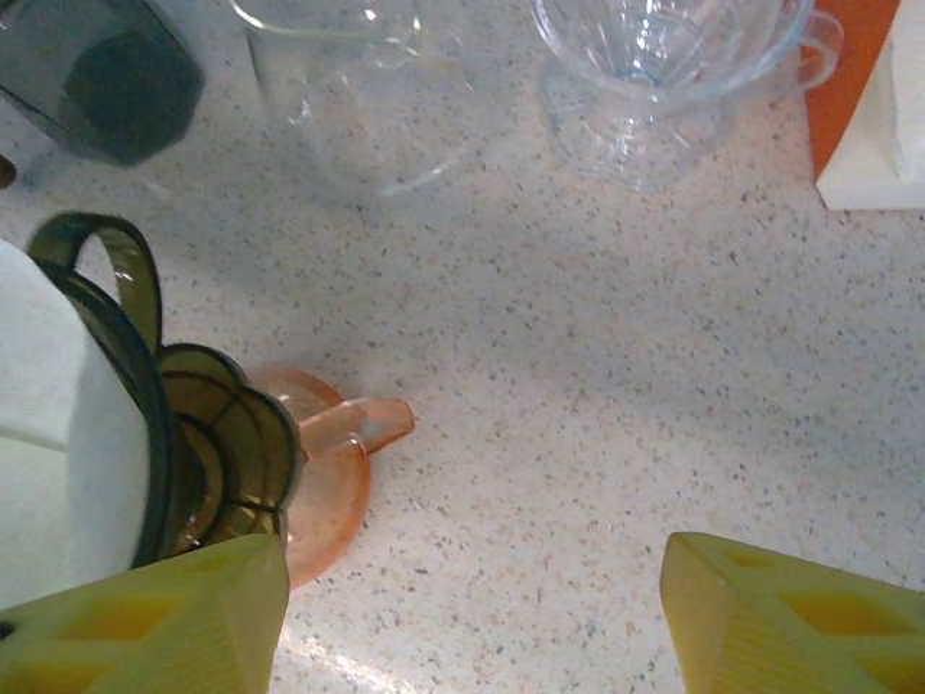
Would you disagree or agree with calling it a mistake to say the filter at pixel 59,434 is right of the gripper from the camera's view?
Answer: agree
Someone who gets it wrong says the orange cup at pixel 325,493 is on which side of the gripper in the camera view, left or right?
Answer: right
